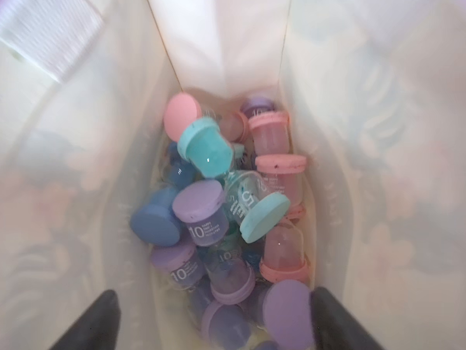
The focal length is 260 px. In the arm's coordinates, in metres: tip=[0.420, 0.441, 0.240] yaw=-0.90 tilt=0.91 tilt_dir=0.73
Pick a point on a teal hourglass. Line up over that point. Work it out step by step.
Teal hourglass: pixel (204, 149)
Spot straight below the gripper: (226, 297)
Gap right in the image ≈ -0.016 m
Gap up in the image ≈ 0.104 m
Image right, in the arm's axes = (cos(yaw), sin(yaw)) = (cos(-0.90), sin(-0.90)) = (0.622, -0.783)
Image up, in the arm's axes = (-sin(yaw), cos(yaw)) = (0.783, 0.622)
Move = gap right × image right + gap up × image up = -0.016 × (0.622, -0.783) + 0.104 × (0.783, 0.622) = (0.071, 0.077) m
Goal = tip + move = (0.420, 0.441) + (0.071, 0.077) = (0.491, 0.518) m
Distance to move = √(0.071² + 0.077²) = 0.105 m
Already lined up (within 0.02 m)? 0.105 ≥ 0.02, so no
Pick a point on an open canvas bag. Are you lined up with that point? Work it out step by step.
Open canvas bag: pixel (227, 29)
Spot straight below the gripper: (226, 297)
Gap right in the image ≈ 0.007 m
Gap up in the image ≈ 0.172 m
Image right, in the arm's axes = (cos(yaw), sin(yaw)) = (cos(-0.90), sin(-0.90)) = (0.622, -0.783)
Image up, in the arm's axes = (-sin(yaw), cos(yaw)) = (0.783, 0.622)
Move = gap right × image right + gap up × image up = 0.007 × (0.622, -0.783) + 0.172 × (0.783, 0.622) = (0.139, 0.102) m
Goal = tip + move = (0.420, 0.441) + (0.139, 0.102) = (0.559, 0.543) m
Distance to move = √(0.139² + 0.102²) = 0.172 m
Lined up (within 0.02 m)? 0.172 ≥ 0.02, so no
